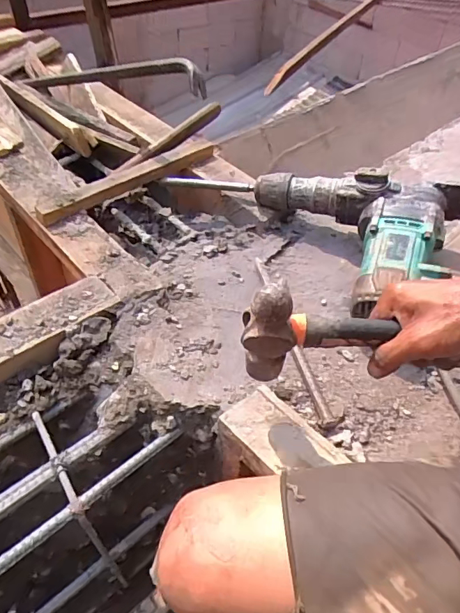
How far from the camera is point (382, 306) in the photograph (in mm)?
409

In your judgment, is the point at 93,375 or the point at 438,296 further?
the point at 93,375

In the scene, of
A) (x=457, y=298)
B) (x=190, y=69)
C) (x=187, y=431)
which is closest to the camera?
(x=457, y=298)

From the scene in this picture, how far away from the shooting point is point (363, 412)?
52.7 cm

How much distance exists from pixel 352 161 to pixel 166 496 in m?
0.96

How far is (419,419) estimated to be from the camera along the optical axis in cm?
52.8

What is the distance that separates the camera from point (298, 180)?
2.255 ft

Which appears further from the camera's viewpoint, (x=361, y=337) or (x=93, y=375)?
(x=93, y=375)

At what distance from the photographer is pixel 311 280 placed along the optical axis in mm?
670

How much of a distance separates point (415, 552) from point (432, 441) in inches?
8.19

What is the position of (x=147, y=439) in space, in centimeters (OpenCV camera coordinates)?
(-9.9, 16.0, 55.6)

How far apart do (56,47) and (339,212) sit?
0.80 meters

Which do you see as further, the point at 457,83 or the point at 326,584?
the point at 457,83

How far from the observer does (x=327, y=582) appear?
0.33 m

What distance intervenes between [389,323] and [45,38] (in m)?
1.11

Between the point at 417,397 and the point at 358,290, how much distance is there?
0.470 ft

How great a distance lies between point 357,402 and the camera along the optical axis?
1.753 ft

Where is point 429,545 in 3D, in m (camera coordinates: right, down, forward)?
(0.139, 0.166, 0.325)

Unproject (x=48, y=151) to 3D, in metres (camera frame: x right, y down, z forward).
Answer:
(-0.324, -0.277, 0.832)

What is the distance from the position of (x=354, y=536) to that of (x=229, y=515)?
9.5cm

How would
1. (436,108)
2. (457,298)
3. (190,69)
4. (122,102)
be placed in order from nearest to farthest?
(457,298) < (190,69) < (122,102) < (436,108)

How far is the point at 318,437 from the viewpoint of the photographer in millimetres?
494

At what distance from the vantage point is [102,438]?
516mm
